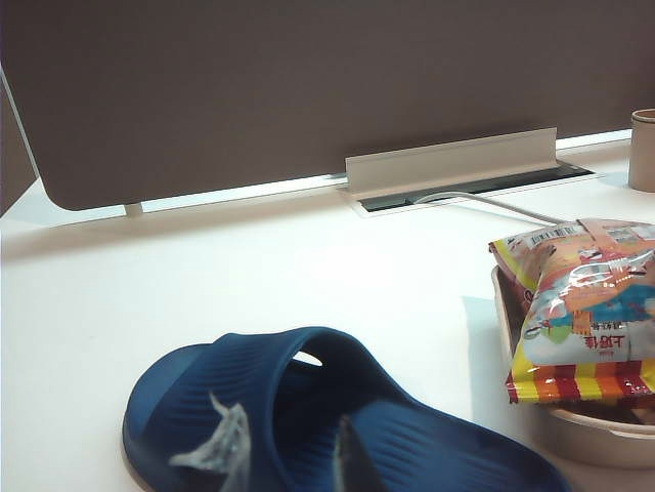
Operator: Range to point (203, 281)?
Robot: 19.4 inches.
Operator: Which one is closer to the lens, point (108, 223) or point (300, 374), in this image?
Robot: Going with point (300, 374).
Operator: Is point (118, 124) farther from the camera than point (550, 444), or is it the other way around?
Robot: Point (118, 124) is further away.
